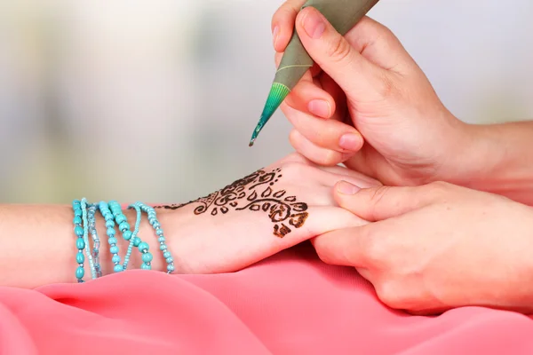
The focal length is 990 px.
From this vantage point, how far off is the beaded bracelet at (123, 228)? A rough figure will do.
Relative to the camera, the beaded bracelet at (123, 228) sits at a depth of 27 in.
